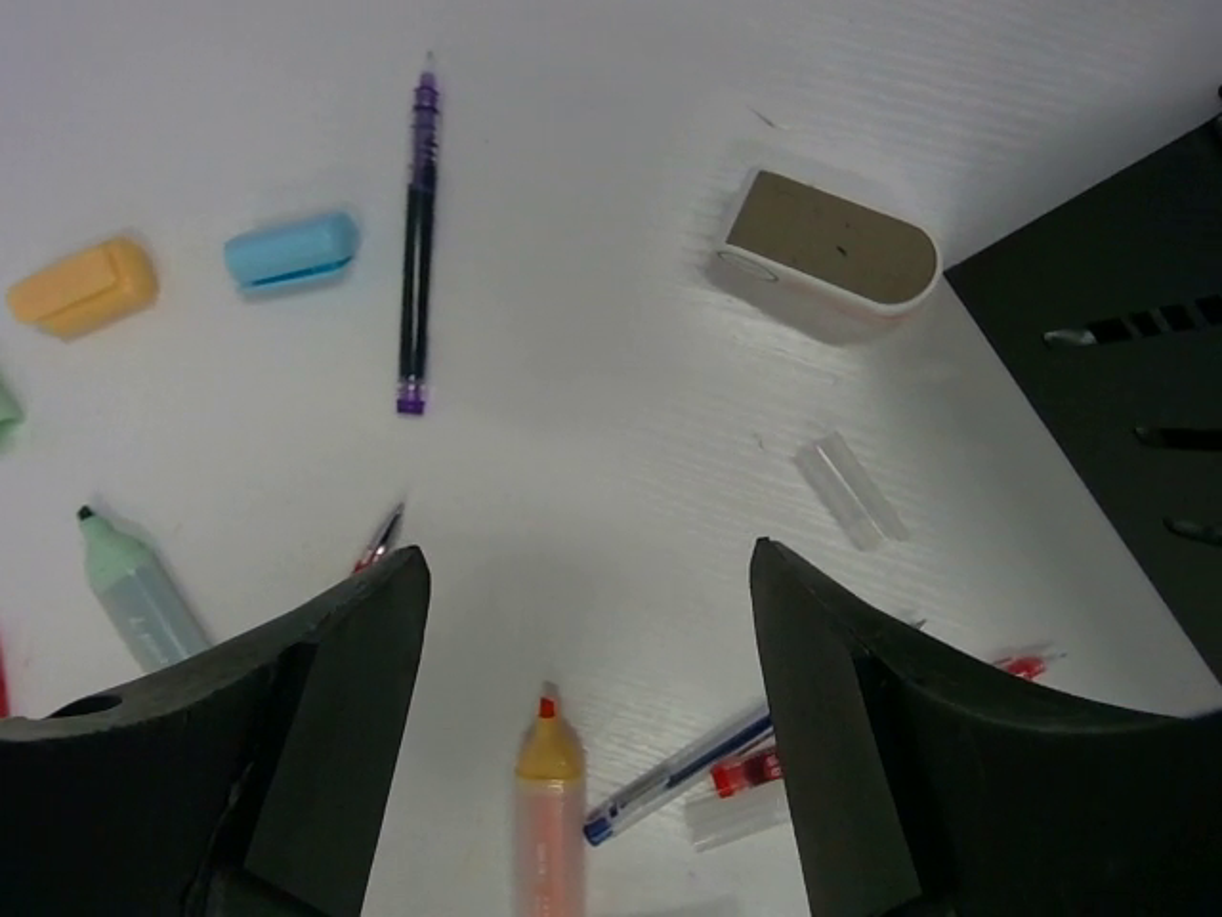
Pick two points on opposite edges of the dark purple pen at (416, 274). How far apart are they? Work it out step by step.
Real span ≈ 12.3 cm
Endpoints: (410, 414), (428, 55)
Span in the image = √((428 − 410)² + (414 − 55)²) = 359 px
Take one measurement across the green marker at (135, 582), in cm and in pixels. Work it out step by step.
Real span ≈ 2.5 cm
Endpoints: (101, 605), (161, 567)
Span in the image = √((161 − 101)² + (605 − 567)²) = 71 px
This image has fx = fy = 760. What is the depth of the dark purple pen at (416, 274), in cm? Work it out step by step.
Depth = focal length × real span / span in the image = 760 × 12.3 / 359 = 26.0 cm
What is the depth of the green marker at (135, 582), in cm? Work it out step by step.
Depth = focal length × real span / span in the image = 760 × 2.5 / 71 = 26.8 cm
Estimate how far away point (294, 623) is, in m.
0.103
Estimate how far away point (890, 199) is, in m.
0.243
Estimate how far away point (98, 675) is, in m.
0.280
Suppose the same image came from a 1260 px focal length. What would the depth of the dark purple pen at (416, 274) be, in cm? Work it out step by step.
Depth = focal length × real span / span in the image = 1260 × 12.3 / 359 = 43.2 cm
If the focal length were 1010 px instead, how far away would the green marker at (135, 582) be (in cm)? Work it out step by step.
Depth = focal length × real span / span in the image = 1010 × 2.5 / 71 = 35.6 cm
